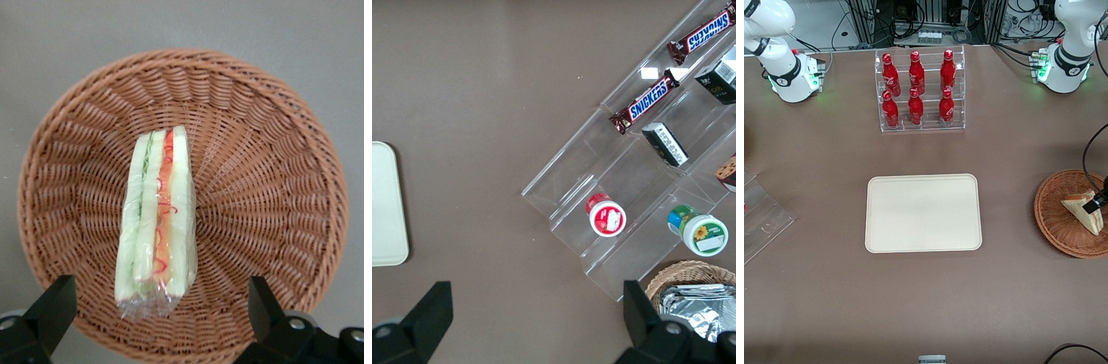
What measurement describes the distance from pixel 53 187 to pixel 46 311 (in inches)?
7.45

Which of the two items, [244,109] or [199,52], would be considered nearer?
[199,52]

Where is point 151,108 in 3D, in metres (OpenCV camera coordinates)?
(-0.030, -0.072, 0.289)

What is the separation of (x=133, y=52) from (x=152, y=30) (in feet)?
0.092

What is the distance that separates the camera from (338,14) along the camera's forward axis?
0.905ft

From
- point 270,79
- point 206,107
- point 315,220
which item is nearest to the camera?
point 270,79

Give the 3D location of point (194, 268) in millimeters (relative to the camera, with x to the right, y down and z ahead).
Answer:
(9, 66, 221)

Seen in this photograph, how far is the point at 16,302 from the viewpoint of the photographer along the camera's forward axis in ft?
1.140

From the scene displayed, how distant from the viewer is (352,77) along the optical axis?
284 mm

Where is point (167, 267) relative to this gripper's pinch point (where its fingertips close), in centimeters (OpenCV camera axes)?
(0.0, 0.3, 3.4)

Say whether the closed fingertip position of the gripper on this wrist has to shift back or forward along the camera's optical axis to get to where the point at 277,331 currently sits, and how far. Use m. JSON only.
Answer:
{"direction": "back", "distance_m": 0.064}

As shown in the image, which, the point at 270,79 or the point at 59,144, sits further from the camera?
the point at 59,144

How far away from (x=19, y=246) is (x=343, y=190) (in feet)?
1.117

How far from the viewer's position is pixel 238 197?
0.295m

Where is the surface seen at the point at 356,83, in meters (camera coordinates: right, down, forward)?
(0.171, -0.096, 0.284)

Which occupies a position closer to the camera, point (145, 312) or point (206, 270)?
point (145, 312)

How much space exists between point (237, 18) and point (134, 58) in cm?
11.6

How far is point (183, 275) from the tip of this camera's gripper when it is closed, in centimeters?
3.8

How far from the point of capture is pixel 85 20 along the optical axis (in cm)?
29.2

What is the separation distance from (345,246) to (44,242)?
0.310 metres

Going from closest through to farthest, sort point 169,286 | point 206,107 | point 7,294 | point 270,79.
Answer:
1. point 169,286
2. point 270,79
3. point 206,107
4. point 7,294

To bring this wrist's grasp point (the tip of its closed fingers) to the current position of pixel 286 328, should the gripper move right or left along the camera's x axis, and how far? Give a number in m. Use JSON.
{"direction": "right", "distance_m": 0.046}

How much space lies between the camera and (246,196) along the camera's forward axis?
293 mm

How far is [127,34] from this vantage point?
0.291 meters

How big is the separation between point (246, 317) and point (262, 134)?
0.183 meters

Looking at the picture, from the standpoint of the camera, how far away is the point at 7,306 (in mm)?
349

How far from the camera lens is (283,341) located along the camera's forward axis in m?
0.093
